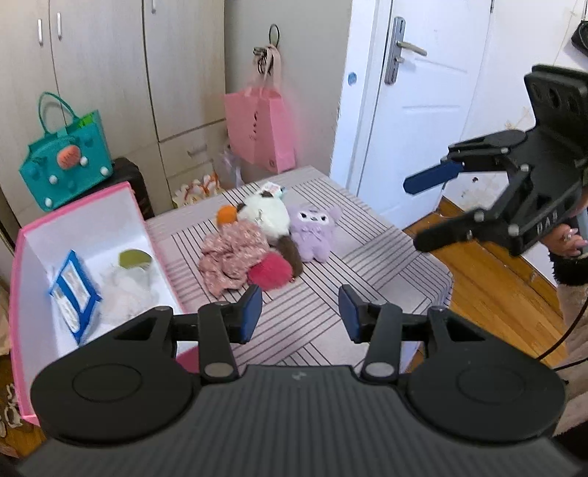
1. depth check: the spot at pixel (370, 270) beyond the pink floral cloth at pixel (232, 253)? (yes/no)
yes
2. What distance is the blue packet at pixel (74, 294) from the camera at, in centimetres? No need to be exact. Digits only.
28
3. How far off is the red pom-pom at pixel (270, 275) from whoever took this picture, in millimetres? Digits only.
350
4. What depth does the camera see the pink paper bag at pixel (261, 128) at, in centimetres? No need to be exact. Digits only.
88
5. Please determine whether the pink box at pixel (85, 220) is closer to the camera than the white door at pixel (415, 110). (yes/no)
yes
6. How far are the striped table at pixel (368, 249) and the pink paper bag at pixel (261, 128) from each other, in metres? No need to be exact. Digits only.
0.62
